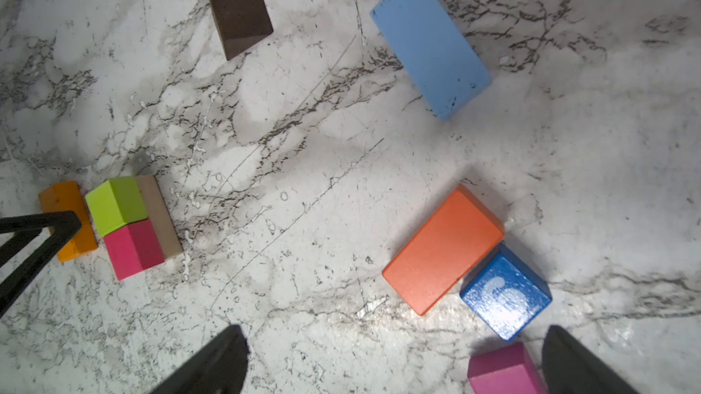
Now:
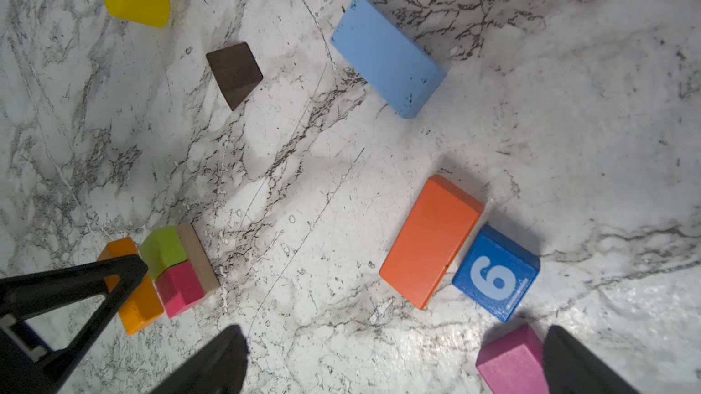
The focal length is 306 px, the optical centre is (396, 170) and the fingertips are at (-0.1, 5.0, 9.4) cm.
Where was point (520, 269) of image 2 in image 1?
[533, 295]
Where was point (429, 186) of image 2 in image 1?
[455, 196]
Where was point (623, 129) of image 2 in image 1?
[656, 180]
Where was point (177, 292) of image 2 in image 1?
[132, 253]
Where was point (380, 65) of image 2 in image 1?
[426, 57]
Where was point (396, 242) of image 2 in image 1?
[408, 244]
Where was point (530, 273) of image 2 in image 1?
[543, 301]
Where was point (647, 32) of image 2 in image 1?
out of view
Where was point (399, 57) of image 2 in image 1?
[450, 54]
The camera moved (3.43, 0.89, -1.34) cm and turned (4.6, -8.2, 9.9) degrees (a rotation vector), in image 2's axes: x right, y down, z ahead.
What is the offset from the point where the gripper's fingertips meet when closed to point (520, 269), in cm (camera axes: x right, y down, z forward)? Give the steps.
Same point in image 1: (533, 295)
Lens distortion: small
Corrected for the turn = (533, 295) rotated by (-4.6, 8.2, -9.9) degrees = (621, 304)
Disparity in x = 621 - 520 = 101 px
Pixels from centre = 621 - 396 = 225 px
Depth = (focal length * move right - pixels from centre * move ahead) / disparity = (306 * 3.43 - 225 * (-1.34)) / 101 = (1049.58 - (-301.5)) / 101 = 1351.08 / 101 = 13.4 cm
Right of the camera: about 5.4 cm
Down from the camera: about 4.1 cm
Offset = (right, down, depth) - fingertips = (5.4, 4.1, 13.4) - (-0.1, 5.0, 9.4) = (5.5, -0.9, 4.0) cm
If I closed now, would that point be between the fingertips? no
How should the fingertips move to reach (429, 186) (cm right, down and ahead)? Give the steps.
Same point in image 1: (455, 196)
Lens distortion: small
Corrected for the turn = (455, 196) rotated by (-4.6, 8.2, -9.9) degrees = (509, 207)
Disparity in x = 509 - 429 = 80 px
Pixels from centre = 509 - 396 = 113 px
Depth = (focal length * move right - pixels from centre * move ahead) / disparity = (306 * 3.43 - 113 * (-1.34)) / 80 = (1049.58 - (-151.42)) / 80 = 1201 / 80 = 15.0 cm
Right of the camera = (x - centre x) * depth / focal length = (429 - 396) * 15.0 / 306 = 1.6 cm
Down from the camera = (y - centre y) * depth / focal length = (186 - 170) * 15.0 / 306 = 0.8 cm
Offset = (right, down, depth) - fingertips = (1.6, 0.8, 15.0) - (-0.1, 5.0, 9.4) = (1.7, -4.2, 5.6) cm
If I closed now, would that point be between the fingertips? no
